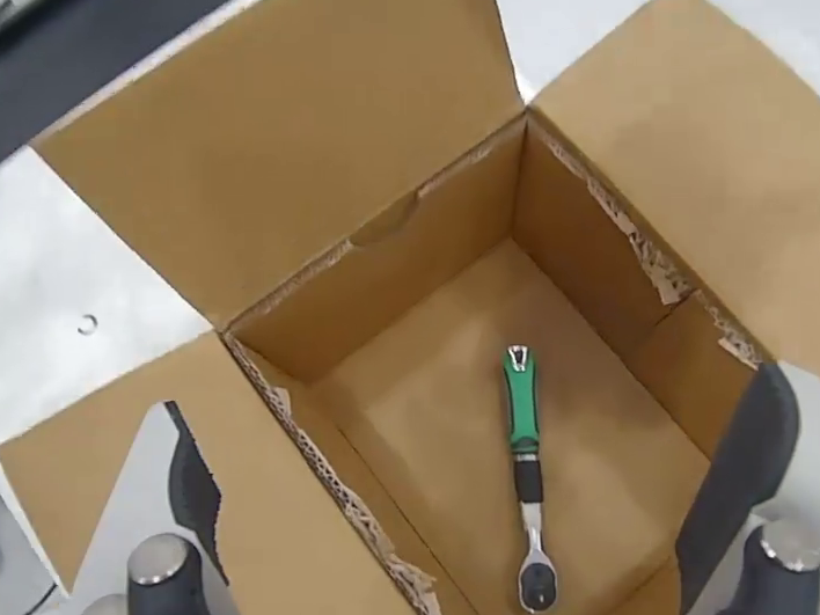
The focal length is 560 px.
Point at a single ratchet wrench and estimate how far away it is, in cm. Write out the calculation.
Position in the image: (522, 474)
Edges: (522, 346), (540, 614)
Apparent size = √((540 − 522)² + (614 − 346)²) = 269 px
Real size ≈ 19.3 cm
Distance = focal length × real size / apparent size = 560 × 19.3 / 269 = 40.2 cm
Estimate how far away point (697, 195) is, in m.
0.31
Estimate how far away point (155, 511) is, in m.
0.09
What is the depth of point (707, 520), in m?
0.10
